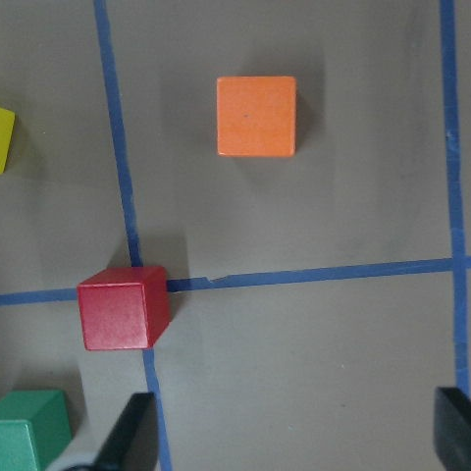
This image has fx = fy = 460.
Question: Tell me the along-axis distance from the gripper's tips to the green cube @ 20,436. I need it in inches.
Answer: 6.5

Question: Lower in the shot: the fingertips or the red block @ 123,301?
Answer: the fingertips

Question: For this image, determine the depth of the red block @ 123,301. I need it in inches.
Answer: 12.3

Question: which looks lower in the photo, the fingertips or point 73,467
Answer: point 73,467

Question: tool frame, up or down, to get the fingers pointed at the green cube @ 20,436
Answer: down

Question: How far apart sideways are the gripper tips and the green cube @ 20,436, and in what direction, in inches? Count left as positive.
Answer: 7.5

